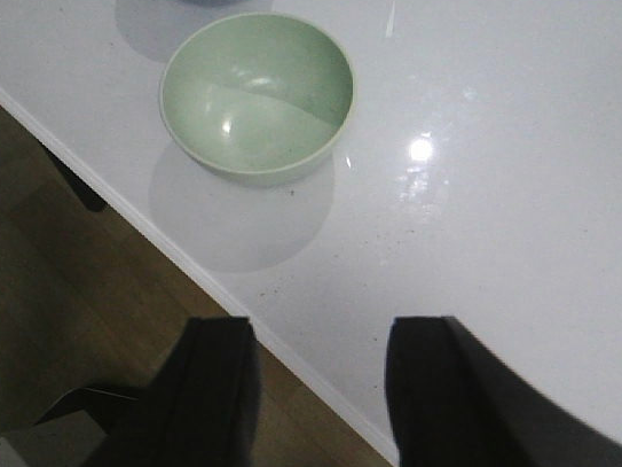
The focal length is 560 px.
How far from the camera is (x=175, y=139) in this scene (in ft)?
1.187

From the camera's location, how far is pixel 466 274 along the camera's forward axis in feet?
1.271

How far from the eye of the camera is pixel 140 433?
3.13 inches

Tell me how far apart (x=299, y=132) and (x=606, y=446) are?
1.215 ft

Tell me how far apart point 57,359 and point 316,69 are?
2.957 ft

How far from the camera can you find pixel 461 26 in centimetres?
47.6

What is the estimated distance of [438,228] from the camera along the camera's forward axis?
1.316ft

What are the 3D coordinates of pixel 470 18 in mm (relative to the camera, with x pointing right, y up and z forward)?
(136, 184, 479)

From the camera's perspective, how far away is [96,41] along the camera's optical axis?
469 mm

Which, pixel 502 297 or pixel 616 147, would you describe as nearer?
pixel 502 297

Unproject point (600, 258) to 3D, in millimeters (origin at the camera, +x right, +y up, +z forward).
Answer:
(199, -17, 392)

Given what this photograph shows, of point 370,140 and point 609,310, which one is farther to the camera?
point 370,140

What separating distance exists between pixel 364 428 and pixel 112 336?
0.863 meters

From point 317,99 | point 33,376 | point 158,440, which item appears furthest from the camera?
point 33,376

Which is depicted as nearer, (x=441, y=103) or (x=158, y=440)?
(x=158, y=440)

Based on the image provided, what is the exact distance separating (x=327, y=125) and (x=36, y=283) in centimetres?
93.8

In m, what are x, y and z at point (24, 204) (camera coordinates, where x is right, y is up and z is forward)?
(-0.613, 0.062, 1.214)

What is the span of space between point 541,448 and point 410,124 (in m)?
0.384

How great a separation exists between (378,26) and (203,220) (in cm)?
22.6

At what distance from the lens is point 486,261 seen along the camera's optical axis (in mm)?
391

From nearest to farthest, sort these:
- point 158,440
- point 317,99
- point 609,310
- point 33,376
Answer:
point 158,440, point 609,310, point 317,99, point 33,376

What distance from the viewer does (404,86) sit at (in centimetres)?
45.1

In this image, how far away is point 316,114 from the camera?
0.426 m
